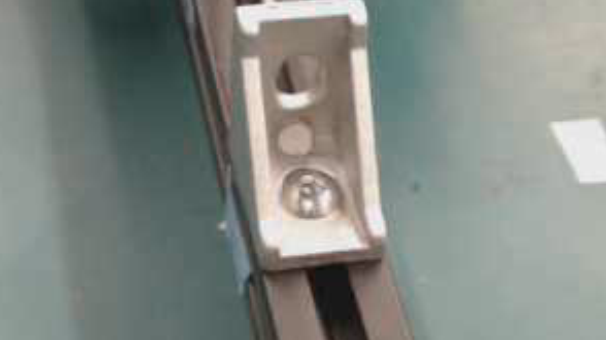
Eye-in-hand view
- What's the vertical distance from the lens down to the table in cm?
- Approx. 18.2 cm.
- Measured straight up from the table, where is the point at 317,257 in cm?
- Approx. 3.9 cm.
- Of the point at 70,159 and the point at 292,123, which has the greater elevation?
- The point at 292,123.
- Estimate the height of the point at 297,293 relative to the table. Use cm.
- Approx. 3.7 cm.
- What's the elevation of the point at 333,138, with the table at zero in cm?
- Approx. 4.2 cm.
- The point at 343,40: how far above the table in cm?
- Approx. 5.9 cm.
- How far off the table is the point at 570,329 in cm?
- Approx. 0.0 cm.
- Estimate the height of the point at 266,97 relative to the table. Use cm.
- Approx. 4.9 cm.
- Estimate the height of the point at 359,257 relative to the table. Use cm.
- Approx. 3.8 cm.
